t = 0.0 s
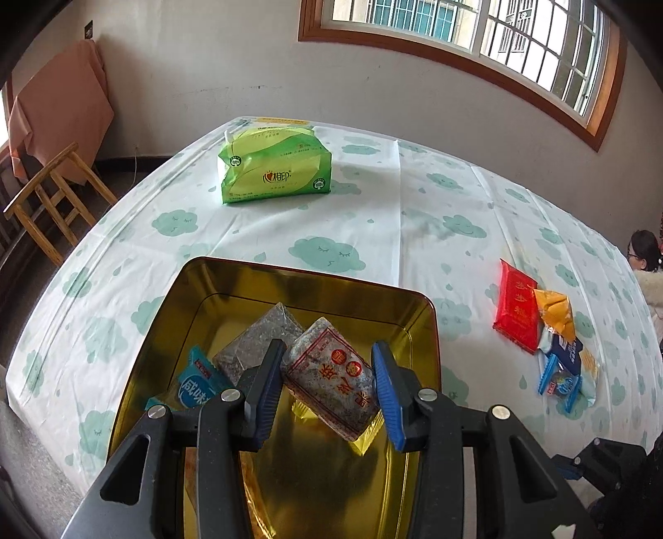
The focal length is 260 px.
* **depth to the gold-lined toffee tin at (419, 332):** 17.2 cm
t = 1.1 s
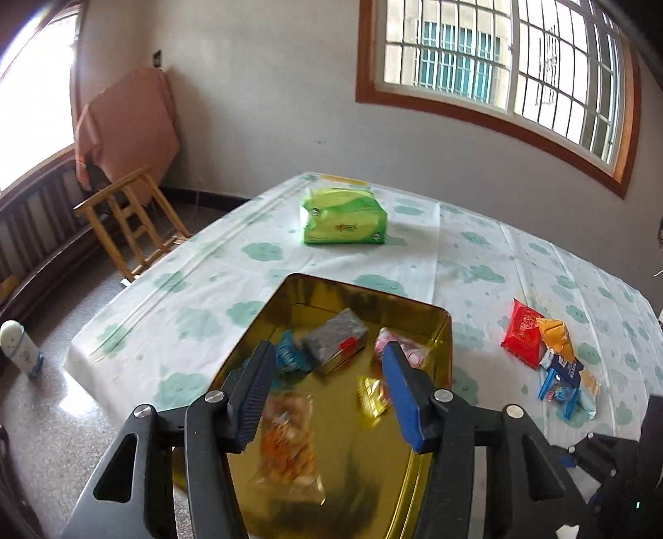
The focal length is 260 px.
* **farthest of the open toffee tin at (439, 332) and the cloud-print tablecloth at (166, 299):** the cloud-print tablecloth
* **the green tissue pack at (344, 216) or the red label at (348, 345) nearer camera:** the red label
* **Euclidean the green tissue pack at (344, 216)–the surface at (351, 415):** 28.5 cm
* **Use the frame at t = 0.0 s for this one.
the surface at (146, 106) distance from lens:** 104.3 cm
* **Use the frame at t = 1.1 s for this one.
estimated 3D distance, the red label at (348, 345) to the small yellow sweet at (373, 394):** 5.2 cm
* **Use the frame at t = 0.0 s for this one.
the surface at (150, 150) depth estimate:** 133.2 cm
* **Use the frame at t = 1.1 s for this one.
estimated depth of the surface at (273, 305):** 25.0 cm
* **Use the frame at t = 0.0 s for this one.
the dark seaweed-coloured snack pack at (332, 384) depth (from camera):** 10.5 cm
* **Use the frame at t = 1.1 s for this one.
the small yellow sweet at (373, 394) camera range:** 20.1 cm
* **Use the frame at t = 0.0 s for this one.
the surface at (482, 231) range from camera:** 30.3 cm
